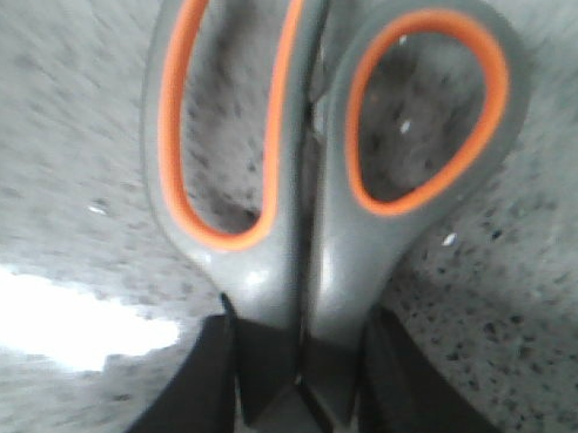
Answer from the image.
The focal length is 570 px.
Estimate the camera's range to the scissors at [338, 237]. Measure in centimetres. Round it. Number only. 11
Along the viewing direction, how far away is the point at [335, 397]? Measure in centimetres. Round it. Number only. 11
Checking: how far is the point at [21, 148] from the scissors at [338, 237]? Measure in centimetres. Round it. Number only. 8
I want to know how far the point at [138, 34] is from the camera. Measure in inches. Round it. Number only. 5
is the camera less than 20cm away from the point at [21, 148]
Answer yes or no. Yes.
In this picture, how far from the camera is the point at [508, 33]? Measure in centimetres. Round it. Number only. 12
